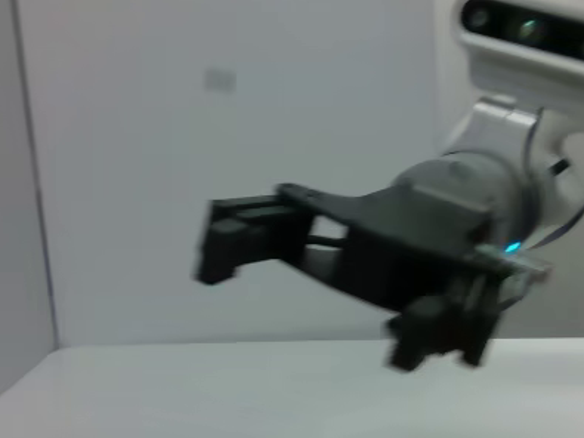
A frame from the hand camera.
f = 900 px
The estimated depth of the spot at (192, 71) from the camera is 0.87m.
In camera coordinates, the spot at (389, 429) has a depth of 0.67m.
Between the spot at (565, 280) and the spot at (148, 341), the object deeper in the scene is the spot at (565, 280).
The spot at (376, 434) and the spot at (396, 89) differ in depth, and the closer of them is the spot at (376, 434).
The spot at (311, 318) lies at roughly 0.90m from the camera.
